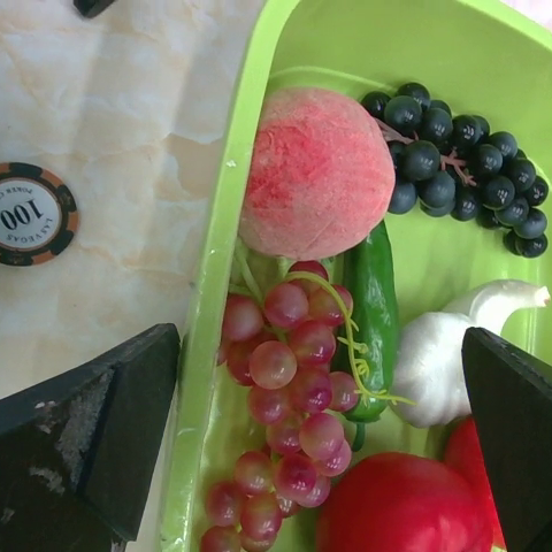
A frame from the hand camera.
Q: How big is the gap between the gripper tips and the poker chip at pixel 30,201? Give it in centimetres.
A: 12.8
